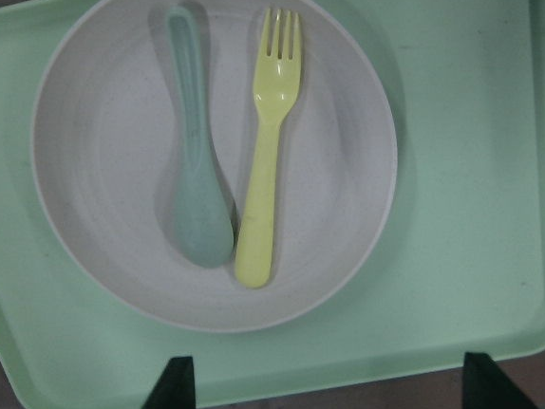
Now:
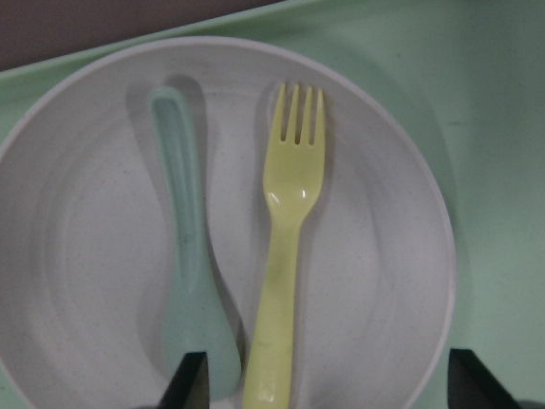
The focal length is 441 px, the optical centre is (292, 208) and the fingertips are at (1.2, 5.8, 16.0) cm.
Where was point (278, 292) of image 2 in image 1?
[263, 176]
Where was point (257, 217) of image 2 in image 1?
[248, 118]
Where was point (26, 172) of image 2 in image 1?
[71, 74]
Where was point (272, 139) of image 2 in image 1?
[260, 55]
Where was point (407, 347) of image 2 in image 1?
[361, 223]
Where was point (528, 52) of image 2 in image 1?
out of view
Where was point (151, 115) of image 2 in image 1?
[167, 30]
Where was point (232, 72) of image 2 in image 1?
out of view
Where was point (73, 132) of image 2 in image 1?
[108, 43]
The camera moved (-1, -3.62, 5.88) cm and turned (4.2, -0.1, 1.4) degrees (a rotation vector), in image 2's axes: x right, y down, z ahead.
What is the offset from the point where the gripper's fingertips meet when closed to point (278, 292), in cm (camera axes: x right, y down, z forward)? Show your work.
Same point in image 1: (263, 176)
Lens distortion: small
With the camera's turn undone = (263, 176) rotated by (-4.2, 0.1, -1.4) degrees = (263, 209)
Disparity in y = 209 - 292 = -83 px
Pixels from centre = 209 - 208 = 1 px
Depth = (focal length * move down - pixels from centre * move ahead) / disparity = (441 * (-3.62) - 1 * 5.88) / (-83) = (-1596.42 - 5.88) / (-83) = -1602.3 / (-83) = 19.3 cm
Right of the camera = (x - centre x) * depth / focal length = (278 - 292) * 19.3 / 441 = -0.6 cm
Down from the camera = (y - centre y) * depth / focal length = (292 - 208) * 19.3 / 441 = 3.7 cm
Offset = (right, down, depth) - fingertips = (-0.6, 3.7, 19.3) - (1.2, 5.8, 16.0) = (-1.8, -2.1, 3.3) cm
Between the fingers? no
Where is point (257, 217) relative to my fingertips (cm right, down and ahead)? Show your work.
Same point in image 1: (248, 118)
Lens distortion: small
With the camera's turn undone = (248, 118) rotated by (-4.2, 0.1, -1.4) degrees = (248, 152)
Disparity in y = 152 - 217 = -65 px
Pixels from centre = 152 - 208 = -56 px
Depth = (focal length * move down - pixels from centre * move ahead) / disparity = (441 * (-3.62) - (-56) * 5.88) / (-65) = (-1596.42 - (-329.28)) / (-65) = -1267.14 / (-65) = 19.5 cm
Right of the camera = (x - centre x) * depth / focal length = (257 - 292) * 19.5 / 441 = -1.5 cm
Down from the camera = (y - centre y) * depth / focal length = (217 - 208) * 19.5 / 441 = 0.4 cm
Offset = (right, down, depth) - fingertips = (-1.5, 0.4, 19.5) - (1.2, 5.8, 16.0) = (-2.7, -5.4, 3.5) cm
Between the fingers? no
